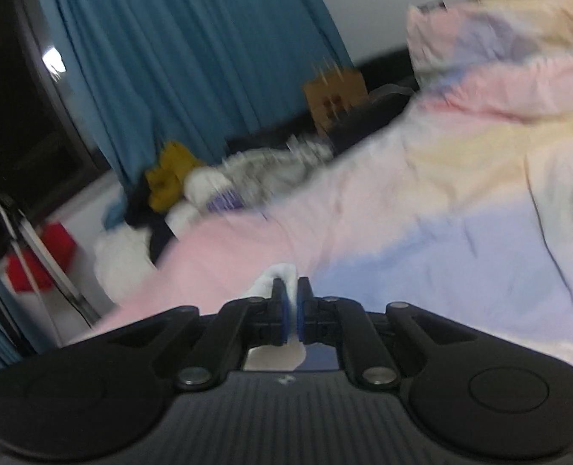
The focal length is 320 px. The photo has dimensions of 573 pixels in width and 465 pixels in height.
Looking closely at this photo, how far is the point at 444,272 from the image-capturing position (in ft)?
1.001

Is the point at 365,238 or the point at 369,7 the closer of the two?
the point at 365,238

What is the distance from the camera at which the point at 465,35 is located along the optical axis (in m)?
0.614

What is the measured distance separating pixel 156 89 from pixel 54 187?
0.808 meters

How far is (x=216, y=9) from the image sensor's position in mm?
1391

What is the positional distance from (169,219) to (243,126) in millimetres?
778

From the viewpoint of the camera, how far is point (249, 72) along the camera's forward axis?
1557mm

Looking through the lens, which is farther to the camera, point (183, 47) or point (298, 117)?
point (298, 117)

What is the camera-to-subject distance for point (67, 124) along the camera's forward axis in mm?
1379

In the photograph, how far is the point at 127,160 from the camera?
131.9cm

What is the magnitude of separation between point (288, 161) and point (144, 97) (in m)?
0.822

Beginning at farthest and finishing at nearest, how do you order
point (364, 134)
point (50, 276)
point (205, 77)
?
point (205, 77)
point (50, 276)
point (364, 134)

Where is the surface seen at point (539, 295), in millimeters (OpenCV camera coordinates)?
(233, 62, 221)

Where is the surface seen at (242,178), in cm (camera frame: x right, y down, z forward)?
(-16.0, -19.6, 112.8)

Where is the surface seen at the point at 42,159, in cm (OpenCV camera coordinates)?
(-137.7, -38.8, 135.8)

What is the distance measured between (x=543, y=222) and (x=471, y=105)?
0.408 meters

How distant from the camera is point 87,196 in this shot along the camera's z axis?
138.4cm

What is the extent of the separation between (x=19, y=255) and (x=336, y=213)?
1360 mm

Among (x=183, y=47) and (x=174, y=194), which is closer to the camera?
(x=174, y=194)

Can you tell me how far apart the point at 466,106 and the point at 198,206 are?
90.0 cm

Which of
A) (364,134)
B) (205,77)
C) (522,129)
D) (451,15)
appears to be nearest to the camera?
(522,129)

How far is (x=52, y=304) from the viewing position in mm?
1316

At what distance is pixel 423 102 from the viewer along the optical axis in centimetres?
73.0
